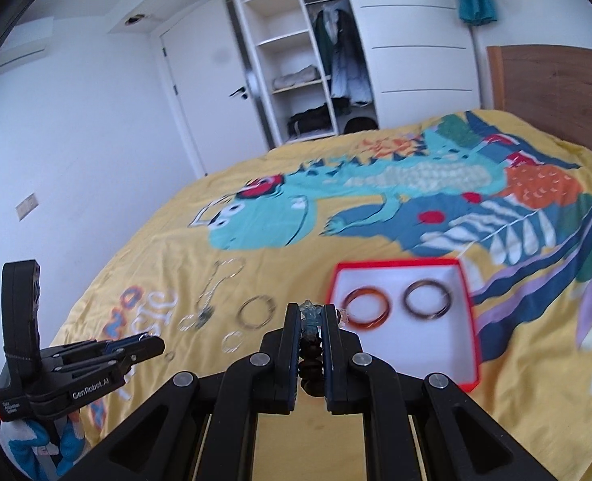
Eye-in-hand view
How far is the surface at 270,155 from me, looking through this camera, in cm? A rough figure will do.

Estimated at 118 cm.

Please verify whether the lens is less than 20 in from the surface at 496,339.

Yes

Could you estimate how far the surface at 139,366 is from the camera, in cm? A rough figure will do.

Roughly 36 cm.

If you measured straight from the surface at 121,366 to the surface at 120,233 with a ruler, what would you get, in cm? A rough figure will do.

The distance is about 183 cm.

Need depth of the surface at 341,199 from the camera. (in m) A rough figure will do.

The depth is 0.65 m.

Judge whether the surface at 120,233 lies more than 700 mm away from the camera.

Yes

